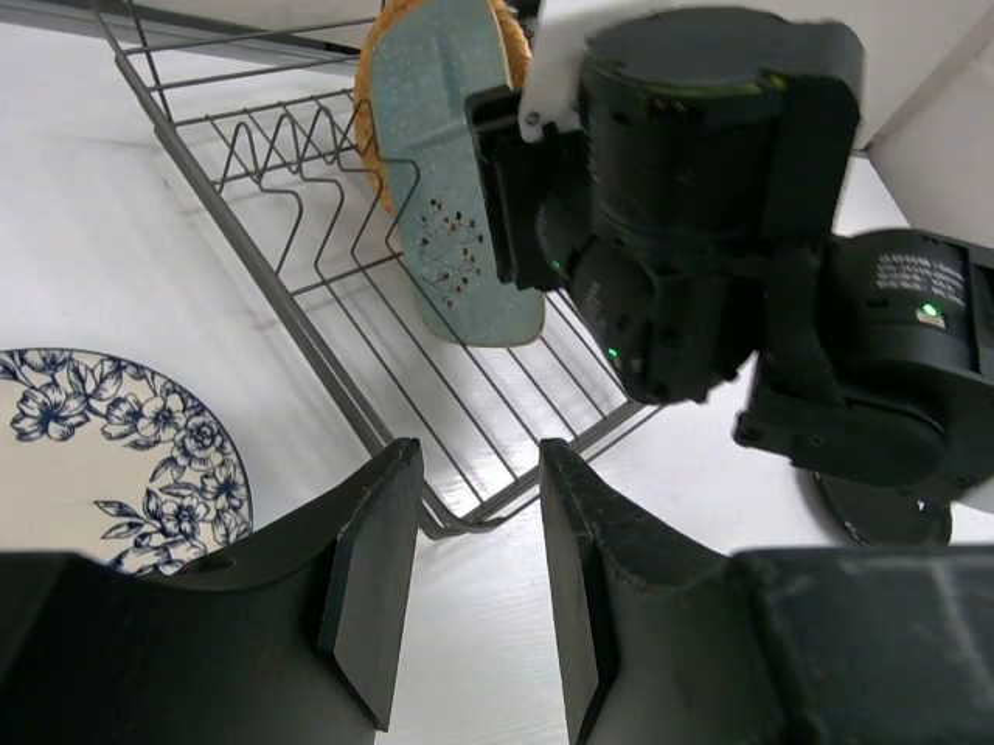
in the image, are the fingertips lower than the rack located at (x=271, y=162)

Yes.

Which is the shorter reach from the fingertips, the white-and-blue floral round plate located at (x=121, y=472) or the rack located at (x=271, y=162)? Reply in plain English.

My pick is the white-and-blue floral round plate.

